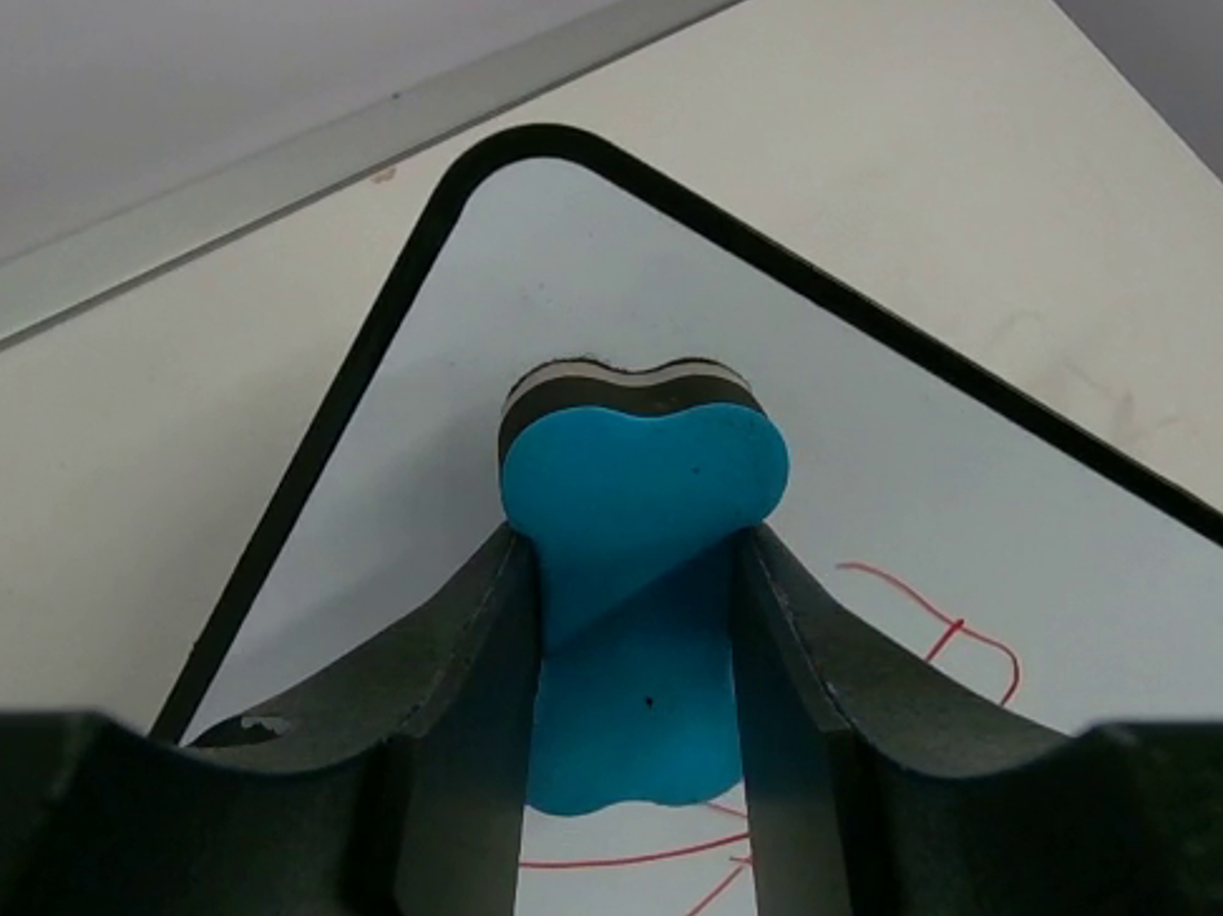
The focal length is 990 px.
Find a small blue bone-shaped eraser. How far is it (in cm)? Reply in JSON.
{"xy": [632, 469], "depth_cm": 13.5}
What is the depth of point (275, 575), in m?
0.19
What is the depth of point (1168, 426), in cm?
43.7
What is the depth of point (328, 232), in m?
0.33
